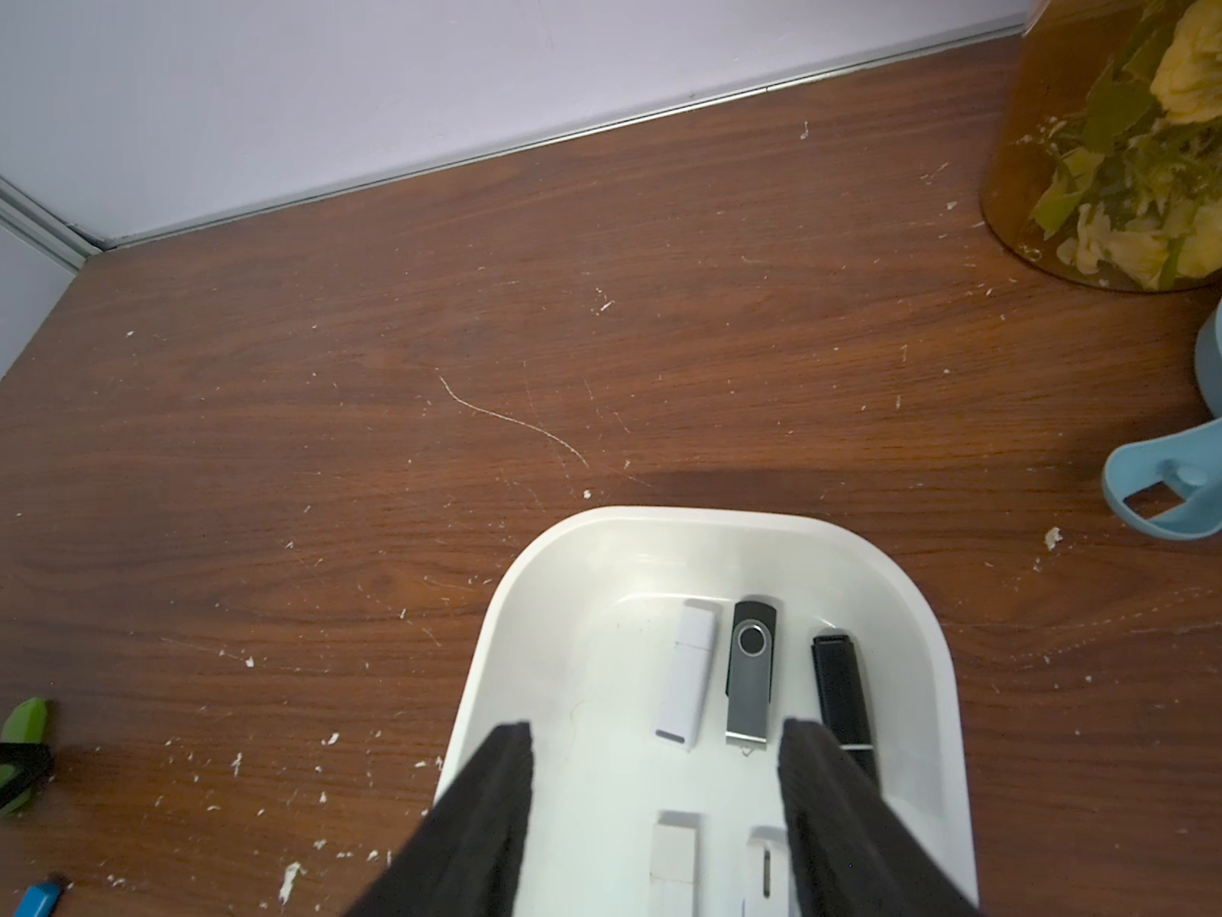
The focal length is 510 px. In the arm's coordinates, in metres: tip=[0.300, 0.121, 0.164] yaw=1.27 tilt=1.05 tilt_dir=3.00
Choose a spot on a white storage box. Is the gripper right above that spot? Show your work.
White storage box: at (512, 587)
Spot straight below the gripper: (730, 785)
Error right in the image: about -0.076 m
Error up in the image: about 0.063 m
Image right, in the arm's axes = (cos(yaw), sin(yaw)) = (cos(1.27), sin(1.27)) = (0.296, 0.955)
Image up, in the arm's axes = (-sin(yaw), cos(yaw)) = (-0.955, 0.296)
Move = error right * image right + error up * image up = -0.076 * (0.296, 0.955) + 0.063 * (-0.955, 0.296) = (-0.083, -0.054) m
Target = tip + move = (0.300, 0.121) + (-0.083, -0.054) = (0.217, 0.067) m
Length of the move = sqrt((-0.083)^2 + (-0.054)^2) = 0.099 m
Lined up (within 0.02 m)? 0.099 >= 0.02, so no
